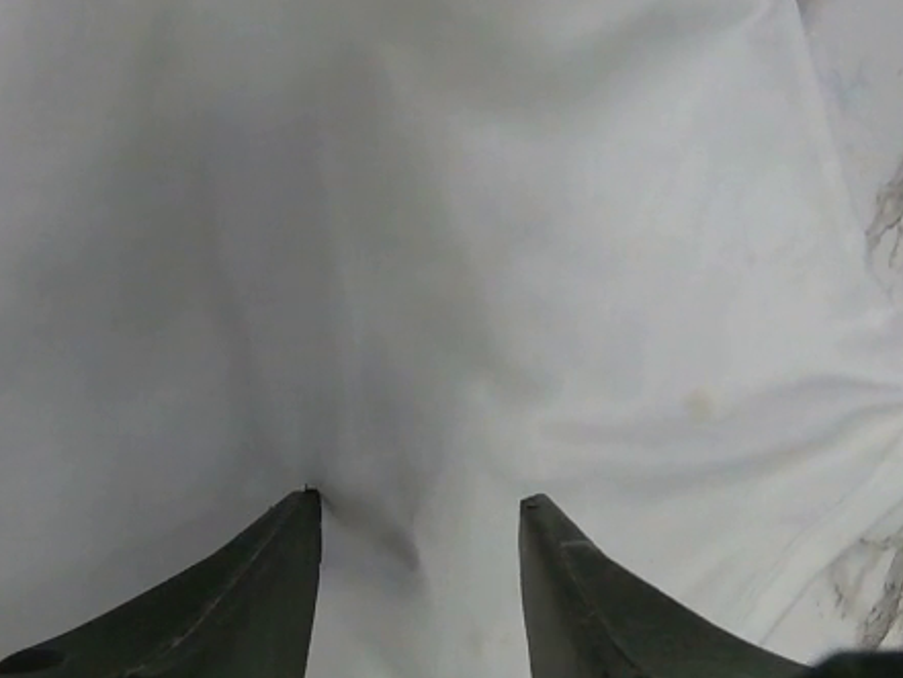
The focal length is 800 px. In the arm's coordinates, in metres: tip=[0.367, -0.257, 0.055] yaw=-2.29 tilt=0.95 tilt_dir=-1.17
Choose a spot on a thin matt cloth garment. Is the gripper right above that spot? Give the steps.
Thin matt cloth garment: pixel (431, 216)
Going straight down, the gripper lands at: (348, 490)
Error right in the image ≈ 0.021 m
Error up in the image ≈ 0.061 m
Image right, in the arm's axes = (cos(yaw), sin(yaw)) = (cos(-2.29), sin(-2.29)) = (-0.659, -0.752)
Image up, in the arm's axes = (-sin(yaw), cos(yaw)) = (0.752, -0.659)
Move = error right × image right + error up × image up = 0.021 × (-0.659, -0.752) + 0.061 × (0.752, -0.659) = (0.032, -0.056) m
Target = tip + move = (0.367, -0.257) + (0.032, -0.056) = (0.399, -0.313) m
Length of the move = √(0.032² + (-0.056)²) = 0.064 m
Lined up (within 0.02 m)? 0.064 ≥ 0.02, so no
